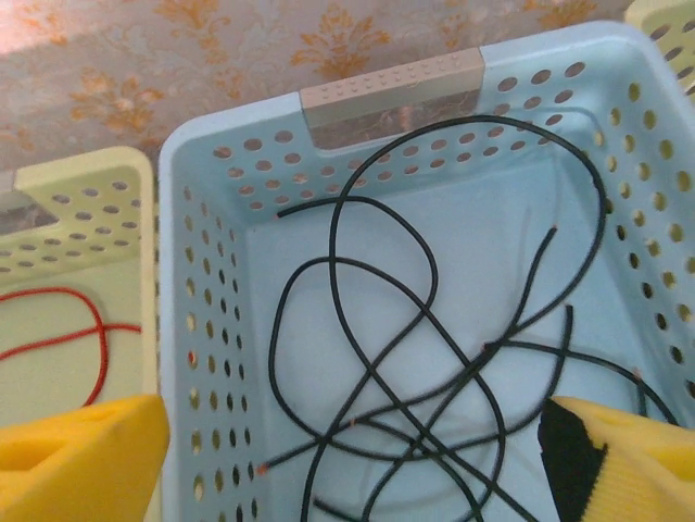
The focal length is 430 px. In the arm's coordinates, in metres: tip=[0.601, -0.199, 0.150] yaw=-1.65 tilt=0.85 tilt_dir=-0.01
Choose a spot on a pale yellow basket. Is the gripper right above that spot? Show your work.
Pale yellow basket: pixel (98, 250)
Where the gripper would land: (370, 432)
Offset right in the image ≈ -0.153 m
Offset up in the image ≈ 0.097 m
Image right, in the arm's axes = (cos(yaw), sin(yaw)) = (cos(-1.65), sin(-1.65)) = (-0.079, -0.997)
Image up, in the arm's axes = (-sin(yaw), cos(yaw)) = (0.997, -0.079)
Move = offset right × image right + offset up × image up = -0.153 × (-0.079, -0.997) + 0.097 × (0.997, -0.079) = (0.109, 0.145) m
Goal = tip + move = (0.601, -0.199) + (0.109, 0.145) = (0.710, -0.054) m
Length of the move = √(0.109² + 0.145²) = 0.181 m
Lined up (within 0.02 m)? 0.181 ≥ 0.02, so no
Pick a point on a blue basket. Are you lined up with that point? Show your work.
Blue basket: pixel (481, 187)
Where the gripper would land: (370, 432)
Offset right in the image ≈ 0.068 m
Offset up in the image ≈ 0.130 m
Image right, in the arm's axes = (cos(yaw), sin(yaw)) = (cos(-1.65), sin(-1.65)) = (-0.079, -0.997)
Image up, in the arm's axes = (-sin(yaw), cos(yaw)) = (0.997, -0.079)
Move = offset right × image right + offset up × image up = 0.068 × (-0.079, -0.997) + 0.130 × (0.997, -0.079) = (0.124, -0.078) m
Goal = tip + move = (0.601, -0.199) + (0.124, -0.078) = (0.725, -0.277) m
Length of the move = √(0.124² + (-0.078)²) = 0.146 m
Lined up (within 0.02 m)? 0.146 ≥ 0.02, so no
